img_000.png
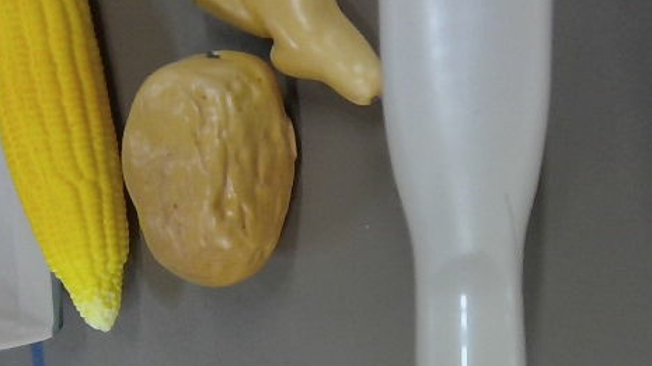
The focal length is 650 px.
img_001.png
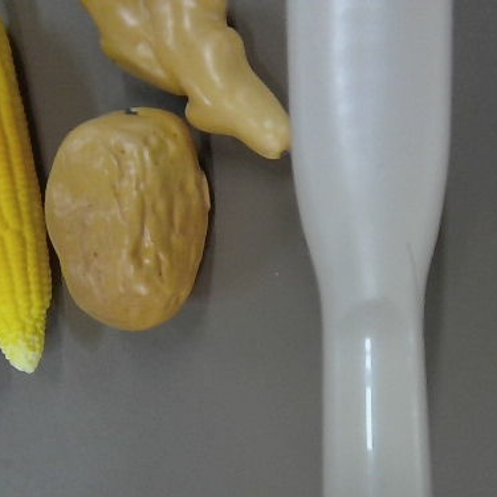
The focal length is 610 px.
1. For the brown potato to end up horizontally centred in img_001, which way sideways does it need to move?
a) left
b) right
b) right
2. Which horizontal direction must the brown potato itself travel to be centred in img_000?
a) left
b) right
b) right
